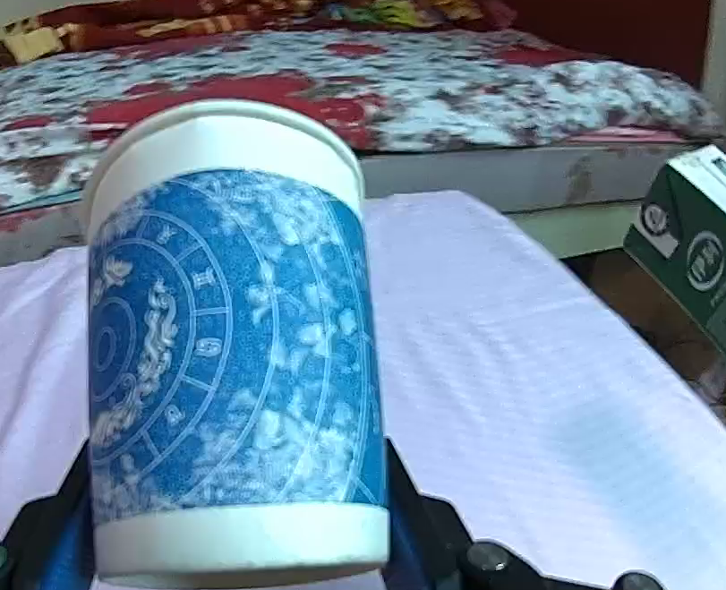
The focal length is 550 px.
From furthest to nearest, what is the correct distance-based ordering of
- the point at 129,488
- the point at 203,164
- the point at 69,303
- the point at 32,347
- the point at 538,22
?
the point at 538,22 > the point at 69,303 > the point at 32,347 > the point at 203,164 > the point at 129,488

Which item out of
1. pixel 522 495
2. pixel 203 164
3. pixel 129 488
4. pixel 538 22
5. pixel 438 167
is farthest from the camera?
pixel 538 22

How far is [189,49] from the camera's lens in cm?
95.5

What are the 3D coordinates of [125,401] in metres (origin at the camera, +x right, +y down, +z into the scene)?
(-0.036, 0.017, 0.078)

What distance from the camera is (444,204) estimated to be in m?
0.583

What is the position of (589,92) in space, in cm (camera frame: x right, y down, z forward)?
(37.4, -31.3, 78.1)

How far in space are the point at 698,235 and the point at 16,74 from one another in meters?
1.155

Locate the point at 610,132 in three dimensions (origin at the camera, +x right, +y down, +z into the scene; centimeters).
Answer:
(41.2, -25.7, 80.1)

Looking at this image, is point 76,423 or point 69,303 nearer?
point 76,423

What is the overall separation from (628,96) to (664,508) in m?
0.749

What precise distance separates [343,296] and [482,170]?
2.103 ft

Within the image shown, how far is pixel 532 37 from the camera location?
1304mm

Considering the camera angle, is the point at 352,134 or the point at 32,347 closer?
the point at 32,347

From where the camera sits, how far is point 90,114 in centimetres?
56.8

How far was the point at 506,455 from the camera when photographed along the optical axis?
0.312 m

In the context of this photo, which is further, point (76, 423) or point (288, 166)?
point (76, 423)

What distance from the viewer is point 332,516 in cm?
7.7

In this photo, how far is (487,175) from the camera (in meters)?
0.702

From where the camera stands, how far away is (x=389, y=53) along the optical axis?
97.8 centimetres

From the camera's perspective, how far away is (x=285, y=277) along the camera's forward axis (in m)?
0.089

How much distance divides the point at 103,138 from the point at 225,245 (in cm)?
50.6

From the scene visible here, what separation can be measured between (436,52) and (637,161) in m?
0.443

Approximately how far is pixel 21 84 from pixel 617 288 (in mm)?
1212
